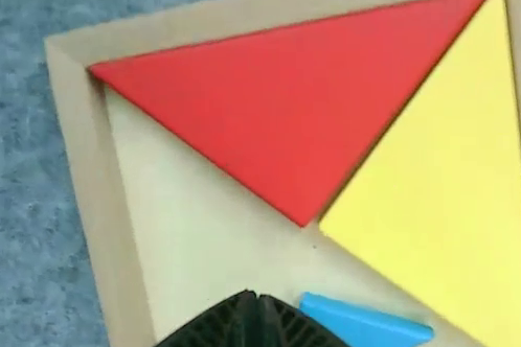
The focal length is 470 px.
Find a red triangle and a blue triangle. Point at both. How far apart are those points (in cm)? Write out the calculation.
Red triangle: at (287, 106), depth ≈ 11.4 cm
Blue triangle: at (379, 336), depth ≈ 12.2 cm
Gap in the image plane ≈ 6.2 cm
Depth gap = 12.2 - 11.4 = 0.8 cm
Total distance = √(gap in the image plane² + depth gap²) = √(6.2² + 0.8²) = 6.3 cm
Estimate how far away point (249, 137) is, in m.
0.117
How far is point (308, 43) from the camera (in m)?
0.112
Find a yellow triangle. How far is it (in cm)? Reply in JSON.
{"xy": [430, 211], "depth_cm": 11.3}
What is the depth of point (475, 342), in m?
0.125
